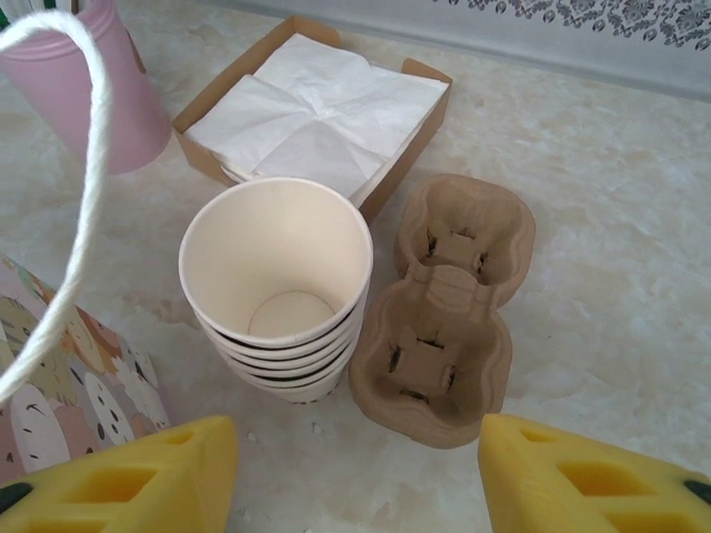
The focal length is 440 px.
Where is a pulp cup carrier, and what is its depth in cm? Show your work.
Pixel: (444, 322)
Edges: (386, 288), (508, 331)
Apparent span = sqrt((508 - 386)^2 + (331 - 288)^2) = 129 px
Physical span ≈ 9.2 cm
Depth = focal length * physical span / apparent span = 440 * 9.2 / 129 = 31.4 cm
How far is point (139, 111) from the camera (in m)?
0.42
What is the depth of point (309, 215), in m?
0.23
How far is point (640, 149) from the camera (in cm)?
48.8
